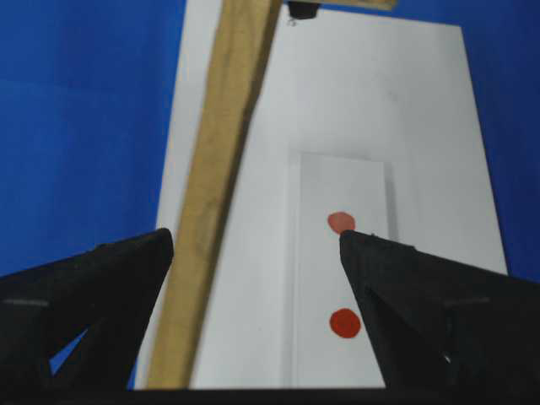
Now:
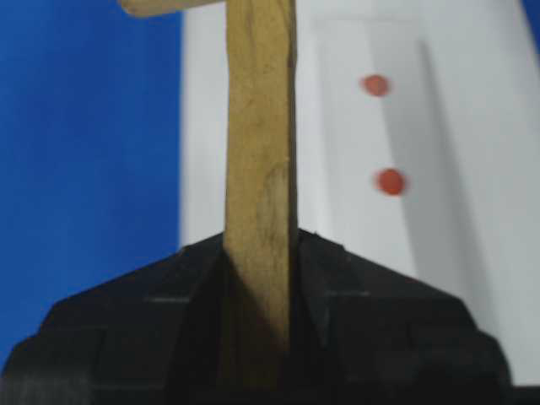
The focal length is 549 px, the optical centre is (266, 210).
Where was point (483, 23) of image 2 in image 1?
[450, 163]
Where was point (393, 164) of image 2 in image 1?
[351, 306]
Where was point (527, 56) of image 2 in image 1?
[488, 201]
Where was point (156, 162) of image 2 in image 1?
hidden
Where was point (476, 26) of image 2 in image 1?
[442, 166]
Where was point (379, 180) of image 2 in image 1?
[337, 322]
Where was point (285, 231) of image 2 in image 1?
moved
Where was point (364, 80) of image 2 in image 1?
[332, 217]
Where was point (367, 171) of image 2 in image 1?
[326, 311]
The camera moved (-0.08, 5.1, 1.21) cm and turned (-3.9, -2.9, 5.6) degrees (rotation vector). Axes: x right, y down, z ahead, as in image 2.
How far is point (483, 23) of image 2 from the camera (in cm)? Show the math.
In image 1: (450, 163)
Lens distortion: small
With the camera's turn undone = (450, 163) rotated by (3.9, 2.9, -5.6) degrees = (476, 104)
Parallax in y = 104 − 23 = 81 px
Pixels from centre = 104 − 210 = -106 px
Depth = (focal length × move down − pixels from centre × move ahead) / parallax = (549 × 5.1 − (-106) × 1.21) / 81 = (2799.9 − (-128.26)) / 81 = 2928.16 / 81 = 36.2 cm
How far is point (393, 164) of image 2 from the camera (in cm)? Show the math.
In image 1: (351, 306)
Lens distortion: small
With the camera's turn undone = (351, 306) rotated by (3.9, 2.9, -5.6) degrees = (386, 259)
Parallax in y = 259 − 164 = 95 px
Pixels from centre = 259 − 210 = 49 px
Depth = (focal length × move down − pixels from centre × move ahead) / parallax = (549 × 5.1 − 49 × 1.21) / 95 = (2799.9 − 59.29) / 95 = 2740.61 / 95 = 28.8 cm
